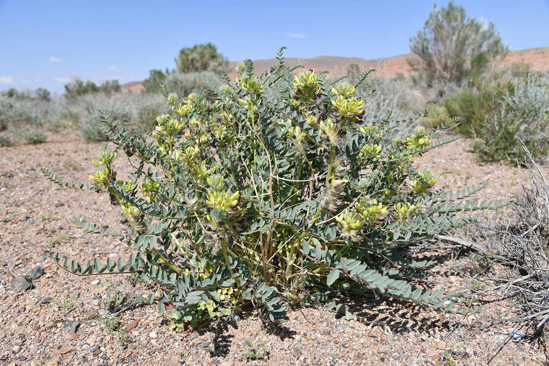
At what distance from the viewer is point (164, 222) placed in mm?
1755

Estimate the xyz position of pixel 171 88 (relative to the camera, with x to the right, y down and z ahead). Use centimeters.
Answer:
(-350, -322, 1156)

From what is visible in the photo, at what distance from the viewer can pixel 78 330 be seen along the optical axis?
77.9 inches

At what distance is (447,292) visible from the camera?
2.20m

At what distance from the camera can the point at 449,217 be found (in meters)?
1.90

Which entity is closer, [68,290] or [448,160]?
[68,290]

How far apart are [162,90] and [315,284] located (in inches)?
61.6

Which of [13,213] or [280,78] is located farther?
[13,213]

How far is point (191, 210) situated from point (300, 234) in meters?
0.57

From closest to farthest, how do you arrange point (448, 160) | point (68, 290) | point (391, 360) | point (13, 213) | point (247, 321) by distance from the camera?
point (391, 360) < point (247, 321) < point (68, 290) < point (13, 213) < point (448, 160)

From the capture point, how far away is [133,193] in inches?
67.1

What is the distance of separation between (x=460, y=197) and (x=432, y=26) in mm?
15478

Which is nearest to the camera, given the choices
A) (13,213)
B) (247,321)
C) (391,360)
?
(391,360)

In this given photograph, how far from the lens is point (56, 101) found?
21.1 meters

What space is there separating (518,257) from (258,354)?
1.78m

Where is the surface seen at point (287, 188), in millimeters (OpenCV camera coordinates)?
(77, 36, 2070)

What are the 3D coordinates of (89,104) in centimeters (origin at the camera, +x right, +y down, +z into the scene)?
(-648, -274, 1194)

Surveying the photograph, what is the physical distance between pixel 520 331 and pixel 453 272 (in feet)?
2.08

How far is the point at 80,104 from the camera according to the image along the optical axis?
47.9 ft

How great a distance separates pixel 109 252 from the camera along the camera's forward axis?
286cm

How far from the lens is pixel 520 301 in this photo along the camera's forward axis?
202cm

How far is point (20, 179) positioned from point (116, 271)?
3.21 metres

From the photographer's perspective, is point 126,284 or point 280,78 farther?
point 126,284
